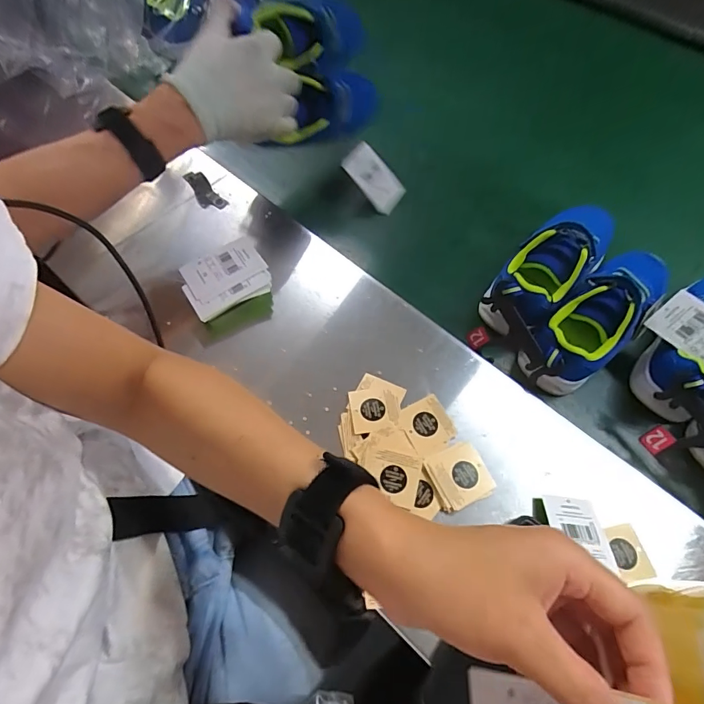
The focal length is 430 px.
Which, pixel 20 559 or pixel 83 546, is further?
pixel 83 546

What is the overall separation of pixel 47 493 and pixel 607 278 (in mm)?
479

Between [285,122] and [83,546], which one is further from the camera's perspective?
[285,122]

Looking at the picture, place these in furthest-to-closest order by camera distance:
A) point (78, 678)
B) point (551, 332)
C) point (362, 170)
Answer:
point (362, 170) → point (551, 332) → point (78, 678)

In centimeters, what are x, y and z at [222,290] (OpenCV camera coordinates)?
(-13.4, -6.4, 44.0)

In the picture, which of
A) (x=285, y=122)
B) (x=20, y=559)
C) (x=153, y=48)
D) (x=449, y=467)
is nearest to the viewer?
(x=20, y=559)

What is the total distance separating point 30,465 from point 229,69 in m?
0.384

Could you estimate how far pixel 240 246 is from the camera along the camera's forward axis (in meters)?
0.464

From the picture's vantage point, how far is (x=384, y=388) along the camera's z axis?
41.2 cm

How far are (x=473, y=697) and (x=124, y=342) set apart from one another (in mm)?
277

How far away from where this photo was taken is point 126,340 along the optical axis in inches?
10.76

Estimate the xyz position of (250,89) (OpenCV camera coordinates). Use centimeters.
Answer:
(-10.1, -26.1, 42.2)

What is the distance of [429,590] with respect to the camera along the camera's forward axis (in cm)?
18.0

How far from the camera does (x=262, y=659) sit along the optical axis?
14.99 inches

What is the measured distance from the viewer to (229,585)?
16.04 inches

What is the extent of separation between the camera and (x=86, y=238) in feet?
1.500

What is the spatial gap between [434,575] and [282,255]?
42.0 cm

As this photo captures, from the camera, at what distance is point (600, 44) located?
37.19 inches

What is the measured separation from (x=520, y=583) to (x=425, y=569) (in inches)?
1.53

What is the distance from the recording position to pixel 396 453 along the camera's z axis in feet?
1.241

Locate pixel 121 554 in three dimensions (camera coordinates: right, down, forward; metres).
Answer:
(-0.174, 0.153, 0.321)

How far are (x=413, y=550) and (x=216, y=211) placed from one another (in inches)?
18.68
